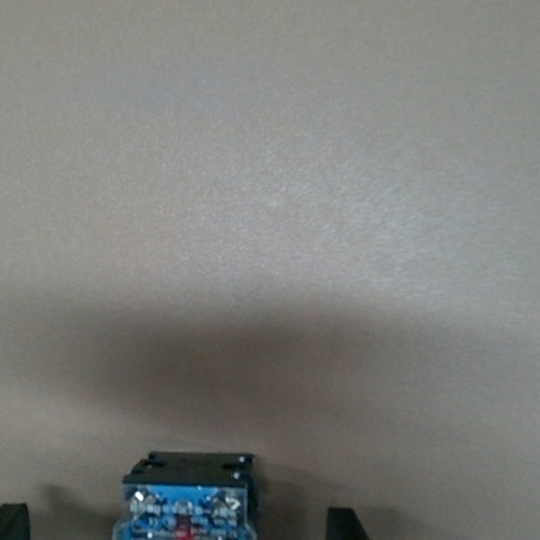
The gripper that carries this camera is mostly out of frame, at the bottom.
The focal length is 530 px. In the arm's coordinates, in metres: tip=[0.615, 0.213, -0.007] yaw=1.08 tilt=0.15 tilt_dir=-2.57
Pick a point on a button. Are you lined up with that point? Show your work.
Button: pixel (185, 535)
Where the gripper would land: (183, 522)
Error right in the image: about 0.008 m
Error up in the image: about 0.011 m (as if seen from straight overhead; perspective puts the point's pixel below the landing spot)
Image right, in the arm's axes = (cos(yaw), sin(yaw)) = (cos(1.08), sin(1.08)) = (0.471, 0.882)
Image up, in the arm's axes = (-sin(yaw), cos(yaw)) = (-0.882, 0.471)
Move = error right * image right + error up * image up = 0.008 * (0.471, 0.882) + 0.011 * (-0.882, 0.471) = (-0.006, 0.012) m
Goal = tip + move = (0.615, 0.213) + (-0.006, 0.012) = (0.609, 0.225) m
Length of the move = sqrt((-0.006)^2 + 0.012^2) = 0.013 m
Lined up (within 0.02 m)? 0.013 < 0.02, so yes
